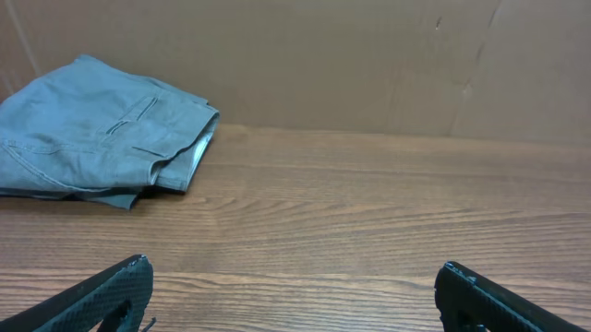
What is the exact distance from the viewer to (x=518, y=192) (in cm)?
46.9

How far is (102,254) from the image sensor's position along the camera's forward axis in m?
0.304

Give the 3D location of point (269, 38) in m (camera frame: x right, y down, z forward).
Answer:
(-0.050, -0.228, 0.530)

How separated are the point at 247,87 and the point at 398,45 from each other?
290 mm

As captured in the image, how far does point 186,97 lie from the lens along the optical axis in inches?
20.75

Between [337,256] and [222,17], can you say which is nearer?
[337,256]

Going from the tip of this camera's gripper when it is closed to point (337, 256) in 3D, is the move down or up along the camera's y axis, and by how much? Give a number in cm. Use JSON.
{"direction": "down", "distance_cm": 6.4}

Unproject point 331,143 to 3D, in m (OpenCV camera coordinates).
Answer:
(0.066, -0.045, 0.571)

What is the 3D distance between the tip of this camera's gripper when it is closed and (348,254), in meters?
0.249

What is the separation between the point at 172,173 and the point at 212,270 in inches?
5.69

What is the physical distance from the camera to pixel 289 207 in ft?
1.290

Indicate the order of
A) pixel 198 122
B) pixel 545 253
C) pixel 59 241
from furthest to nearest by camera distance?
pixel 198 122
pixel 545 253
pixel 59 241

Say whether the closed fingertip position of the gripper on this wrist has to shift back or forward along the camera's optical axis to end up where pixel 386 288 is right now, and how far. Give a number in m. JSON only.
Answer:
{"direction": "forward", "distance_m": 0.200}

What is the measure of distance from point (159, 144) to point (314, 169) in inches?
9.10

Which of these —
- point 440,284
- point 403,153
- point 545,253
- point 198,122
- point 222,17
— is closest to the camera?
point 440,284

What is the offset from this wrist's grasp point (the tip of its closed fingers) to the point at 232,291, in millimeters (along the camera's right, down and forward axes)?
(-60, 83, 183)

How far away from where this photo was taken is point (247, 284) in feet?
0.940

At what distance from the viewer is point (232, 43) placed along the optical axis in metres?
0.534

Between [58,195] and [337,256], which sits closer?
[337,256]

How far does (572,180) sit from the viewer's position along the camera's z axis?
51.5 cm

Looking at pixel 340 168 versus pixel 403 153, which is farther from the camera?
pixel 403 153

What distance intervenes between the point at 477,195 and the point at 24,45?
81.3 centimetres

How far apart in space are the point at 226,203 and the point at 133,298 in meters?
0.310

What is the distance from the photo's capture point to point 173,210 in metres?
0.371

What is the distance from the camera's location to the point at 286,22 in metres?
0.517

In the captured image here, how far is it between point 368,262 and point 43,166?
0.380 meters

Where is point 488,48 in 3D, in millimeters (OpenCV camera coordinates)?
(357, -221, 552)
